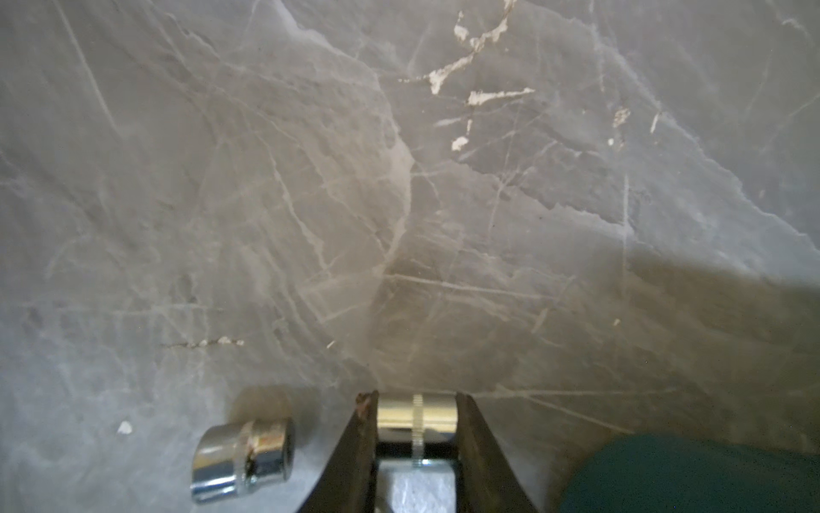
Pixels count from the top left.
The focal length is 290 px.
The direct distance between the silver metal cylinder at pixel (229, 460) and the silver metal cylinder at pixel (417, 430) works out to six centimetres.
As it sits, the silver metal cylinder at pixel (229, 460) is two centimetres tall.
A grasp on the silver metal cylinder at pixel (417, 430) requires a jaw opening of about two centimetres.
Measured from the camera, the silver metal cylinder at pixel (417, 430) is eight centimetres away.
